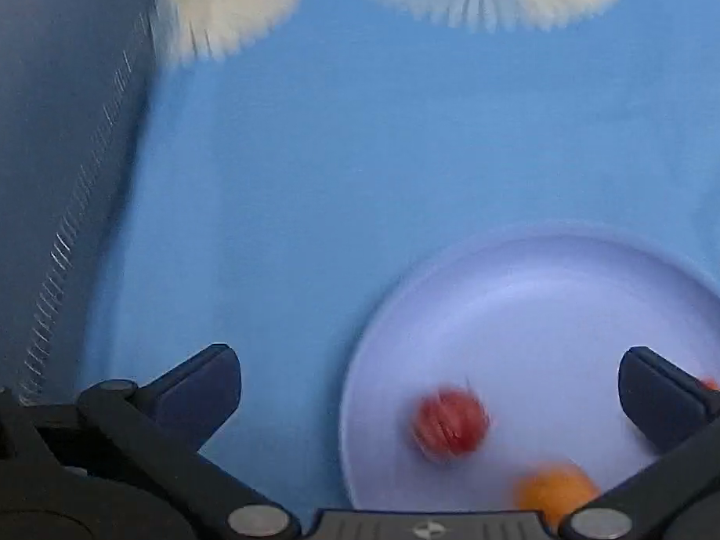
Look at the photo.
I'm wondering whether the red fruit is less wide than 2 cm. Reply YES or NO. NO
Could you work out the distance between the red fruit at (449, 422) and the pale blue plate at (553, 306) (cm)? Approximately 8.3 cm
